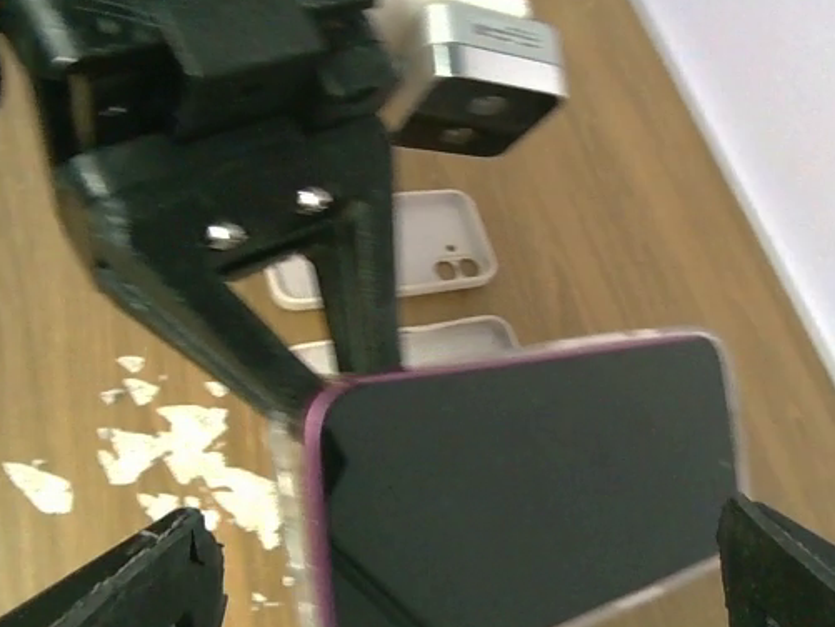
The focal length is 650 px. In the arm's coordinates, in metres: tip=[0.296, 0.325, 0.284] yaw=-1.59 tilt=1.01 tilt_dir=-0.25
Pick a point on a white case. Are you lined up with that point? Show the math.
White case: at (440, 235)
Going straight down, the gripper lands at: (382, 589)
Error right in the picture ≈ 0.074 m
Error up in the picture ≈ 0.256 m
Picture right, in the arm's axes = (cos(yaw), sin(yaw)) = (cos(-1.59), sin(-1.59)) = (-0.019, -1.000)
Picture up, in the arm's axes = (-sin(yaw), cos(yaw)) = (1.000, -0.019)
Move = error right × picture right + error up × picture up = 0.074 × (-0.019, -1.000) + 0.256 × (1.000, -0.019) = (0.255, -0.079) m
Target = tip + move = (0.296, 0.325) + (0.255, -0.079) = (0.551, 0.246) m
Distance to move = √(0.255² + (-0.079)²) = 0.267 m
Lined up (within 0.02 m)? 0.267 ≥ 0.02, so no
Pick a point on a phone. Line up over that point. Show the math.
Phone: at (482, 511)
Going straight down, the gripper lands at: (382, 589)
Error right in the picture ≈ 0.024 m
Error up in the picture ≈ 0.018 m
Picture right, in the arm's axes = (cos(yaw), sin(yaw)) = (cos(-1.59), sin(-1.59)) = (-0.019, -1.000)
Picture up, in the arm's axes = (-sin(yaw), cos(yaw)) = (1.000, -0.019)
Move = error right × picture right + error up × picture up = 0.024 × (-0.019, -1.000) + 0.018 × (1.000, -0.019) = (0.018, -0.024) m
Target = tip + move = (0.296, 0.325) + (0.018, -0.024) = (0.314, 0.301) m
Distance to move = √(0.018² + (-0.024)²) = 0.030 m
Lined up before the move (within 0.02 m)? 0.030 ≥ 0.02, so no
